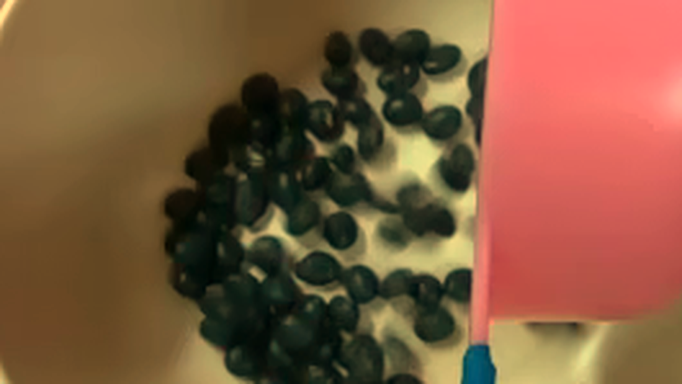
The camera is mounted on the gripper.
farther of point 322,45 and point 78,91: point 322,45
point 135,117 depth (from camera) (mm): 211
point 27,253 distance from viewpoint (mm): 179
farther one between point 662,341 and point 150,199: point 150,199
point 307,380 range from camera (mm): 207
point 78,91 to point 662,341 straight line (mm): 141
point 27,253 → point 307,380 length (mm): 70
